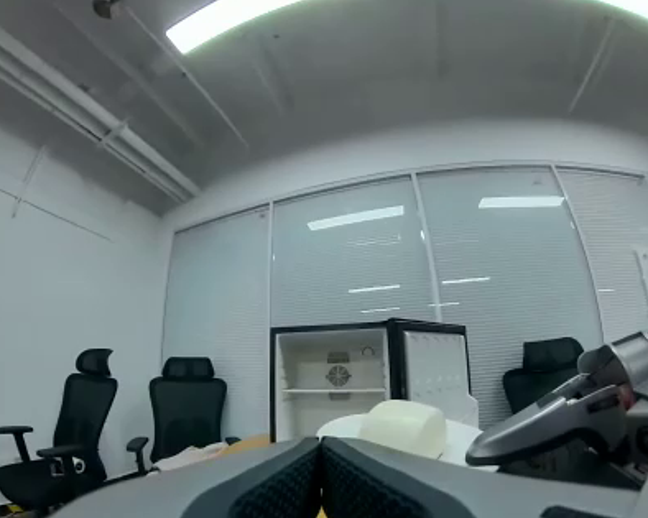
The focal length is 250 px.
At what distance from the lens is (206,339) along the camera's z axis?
1.695 metres

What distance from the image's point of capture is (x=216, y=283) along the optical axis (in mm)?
1868

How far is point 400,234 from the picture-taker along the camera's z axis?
1.590 m

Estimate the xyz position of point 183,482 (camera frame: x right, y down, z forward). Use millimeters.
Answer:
(-44, 65, 49)

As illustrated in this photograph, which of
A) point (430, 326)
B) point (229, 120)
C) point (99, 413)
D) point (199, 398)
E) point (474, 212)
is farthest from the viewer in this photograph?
point (229, 120)

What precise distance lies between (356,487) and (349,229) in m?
1.681

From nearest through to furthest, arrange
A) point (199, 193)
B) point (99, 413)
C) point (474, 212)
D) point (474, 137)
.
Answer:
point (99, 413) → point (474, 212) → point (474, 137) → point (199, 193)

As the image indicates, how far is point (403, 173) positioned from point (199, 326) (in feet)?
6.270

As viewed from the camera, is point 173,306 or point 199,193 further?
point 199,193

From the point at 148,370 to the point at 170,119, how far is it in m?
2.428

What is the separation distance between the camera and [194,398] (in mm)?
1285

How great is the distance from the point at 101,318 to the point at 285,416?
1799 mm

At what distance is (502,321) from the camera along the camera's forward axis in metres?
1.199

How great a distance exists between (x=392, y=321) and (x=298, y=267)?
1078mm

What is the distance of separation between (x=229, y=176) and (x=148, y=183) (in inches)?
35.54

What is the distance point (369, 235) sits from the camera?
164.8 centimetres

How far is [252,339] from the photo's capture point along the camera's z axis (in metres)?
1.577

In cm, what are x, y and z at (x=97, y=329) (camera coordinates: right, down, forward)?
(-174.4, 44.6, 144.9)

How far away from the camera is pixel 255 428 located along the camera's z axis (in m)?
1.308

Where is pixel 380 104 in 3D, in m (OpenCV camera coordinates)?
(0.500, -1.413, 2.145)

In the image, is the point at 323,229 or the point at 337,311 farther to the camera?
the point at 323,229

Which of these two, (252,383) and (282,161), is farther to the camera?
(282,161)

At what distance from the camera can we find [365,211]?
1.737 m
